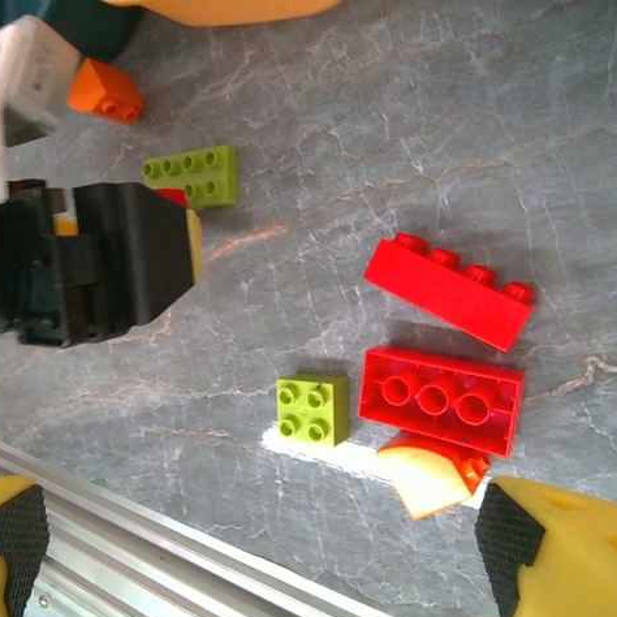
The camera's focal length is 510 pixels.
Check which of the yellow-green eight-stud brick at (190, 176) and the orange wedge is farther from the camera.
The yellow-green eight-stud brick

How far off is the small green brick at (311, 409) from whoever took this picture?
24.6 centimeters

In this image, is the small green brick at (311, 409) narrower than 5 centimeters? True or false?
True

